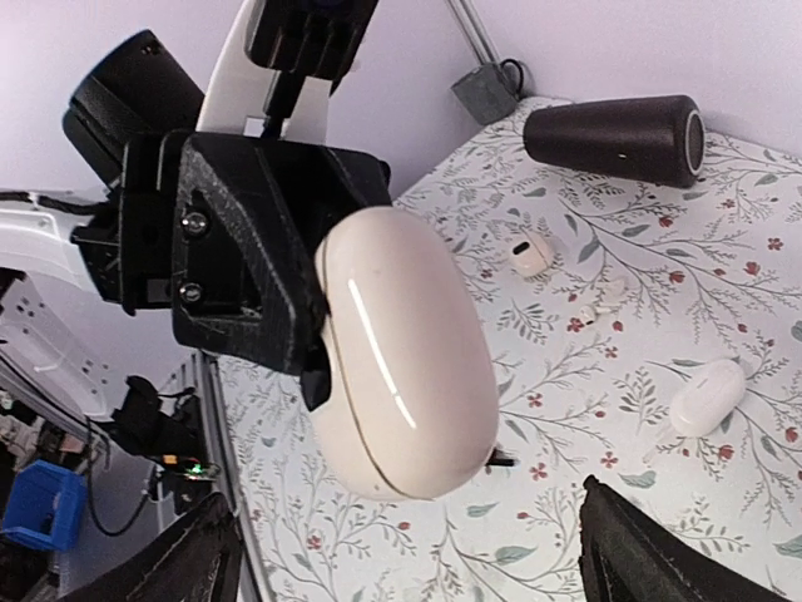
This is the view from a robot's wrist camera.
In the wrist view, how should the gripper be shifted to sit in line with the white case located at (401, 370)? 0.2 cm left; 5.1 cm up
